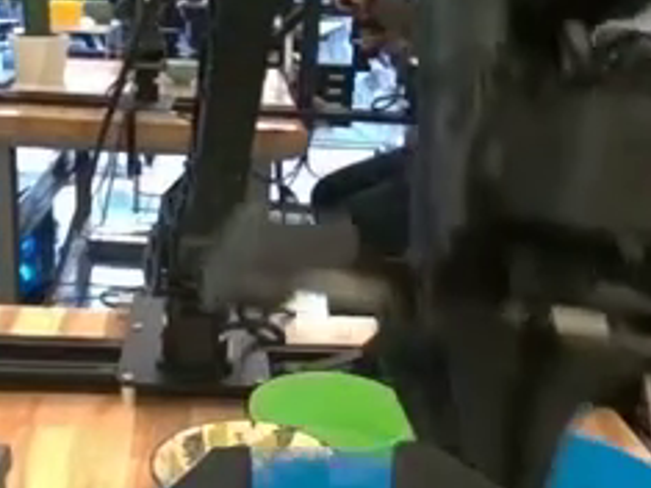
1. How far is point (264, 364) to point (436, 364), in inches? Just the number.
21
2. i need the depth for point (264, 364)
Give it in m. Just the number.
0.78
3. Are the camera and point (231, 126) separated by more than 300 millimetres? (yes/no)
Yes
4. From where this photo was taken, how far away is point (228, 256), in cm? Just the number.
26
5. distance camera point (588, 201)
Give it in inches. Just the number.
10
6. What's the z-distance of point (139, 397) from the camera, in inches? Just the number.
29
